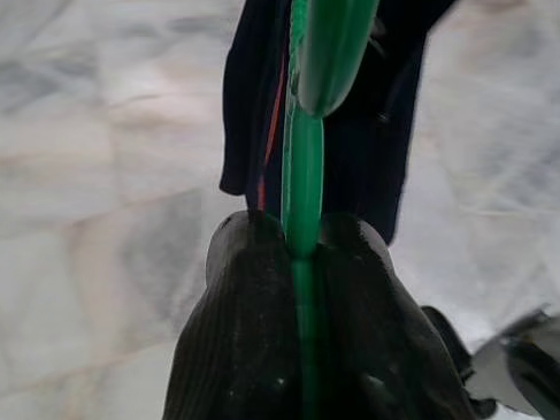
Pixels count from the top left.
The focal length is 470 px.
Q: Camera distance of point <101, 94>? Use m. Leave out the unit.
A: 0.840
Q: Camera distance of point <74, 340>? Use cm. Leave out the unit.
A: 75.4
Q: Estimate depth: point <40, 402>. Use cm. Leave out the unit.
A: 73.4
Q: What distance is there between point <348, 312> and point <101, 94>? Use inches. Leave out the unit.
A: 34.5
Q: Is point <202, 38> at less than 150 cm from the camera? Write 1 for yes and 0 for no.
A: 1
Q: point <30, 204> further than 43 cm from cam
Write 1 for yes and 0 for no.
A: 1
